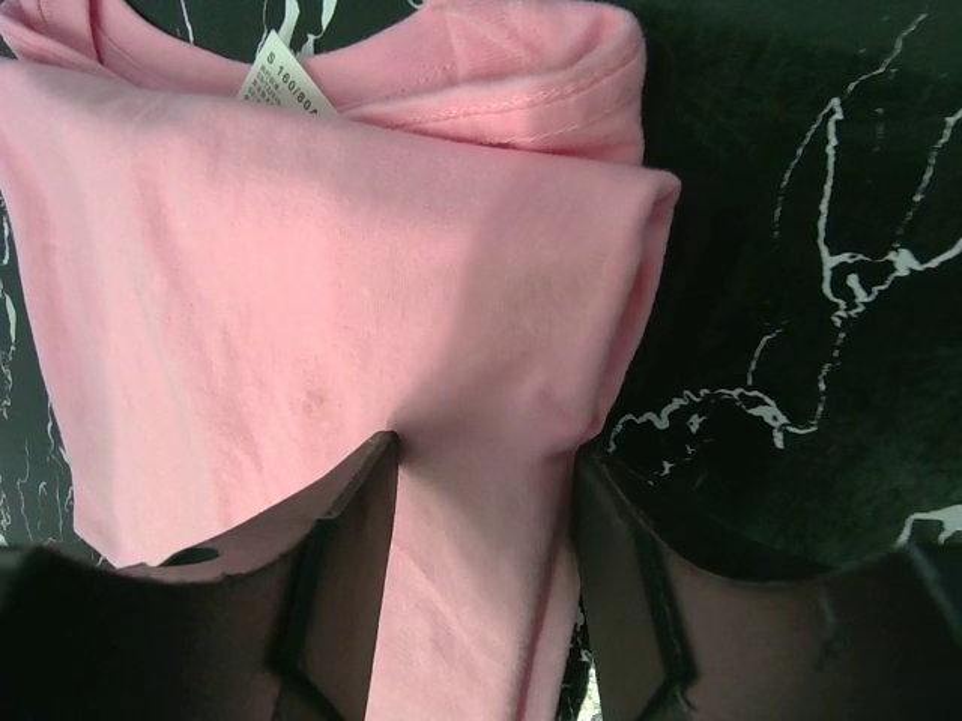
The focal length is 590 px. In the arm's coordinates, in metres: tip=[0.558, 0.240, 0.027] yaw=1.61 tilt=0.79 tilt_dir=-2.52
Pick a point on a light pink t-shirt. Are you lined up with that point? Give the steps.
Light pink t-shirt: pixel (265, 286)
Spot straight below the gripper: (480, 443)
Gap right in the image ~ -0.060 m
Gap up in the image ~ 0.038 m
Image right, in the arm's axes = (cos(yaw), sin(yaw)) = (cos(1.61), sin(1.61)) = (-0.039, 0.999)
Image up, in the arm's axes = (-sin(yaw), cos(yaw)) = (-0.999, -0.039)
Move = gap right * image right + gap up * image up = -0.060 * (-0.039, 0.999) + 0.038 * (-0.999, -0.039) = (-0.036, -0.061) m
Goal = tip + move = (0.558, 0.240) + (-0.036, -0.061) = (0.522, 0.179) m
Length of the move = sqrt((-0.036)**2 + (-0.061)**2) = 0.071 m
Lined up (within 0.02 m)? 0.071 >= 0.02, so no
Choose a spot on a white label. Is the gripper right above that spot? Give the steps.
White label: pixel (278, 81)
Spot straight below the gripper: (480, 443)
Gap right in the image ~ -0.072 m
Gap up in the image ~ 0.095 m
Image right, in the arm's axes = (cos(yaw), sin(yaw)) = (cos(1.61), sin(1.61)) = (-0.039, 0.999)
Image up, in the arm's axes = (-sin(yaw), cos(yaw)) = (-0.999, -0.039)
Move = gap right * image right + gap up * image up = -0.072 * (-0.039, 0.999) + 0.095 * (-0.999, -0.039) = (-0.092, -0.076) m
Goal = tip + move = (0.558, 0.240) + (-0.092, -0.076) = (0.466, 0.164) m
Length of the move = sqrt((-0.092)**2 + (-0.076)**2) = 0.119 m
Lined up (within 0.02 m)? 0.119 >= 0.02, so no
